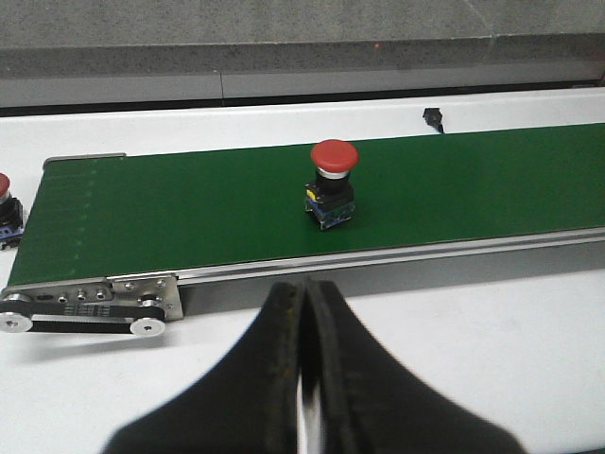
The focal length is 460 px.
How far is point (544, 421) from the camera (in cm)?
37.2
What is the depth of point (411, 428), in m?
0.060
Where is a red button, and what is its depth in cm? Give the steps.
Pixel: (335, 155)
Opposite edges: (311, 156), (357, 156)
Apparent size = 357 - 311 = 46 px
Actual size ≈ 3.7 cm
Distance = focal length × actual size / apparent size = 460 × 3.7 / 46 = 37.0 cm
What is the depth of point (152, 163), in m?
0.465
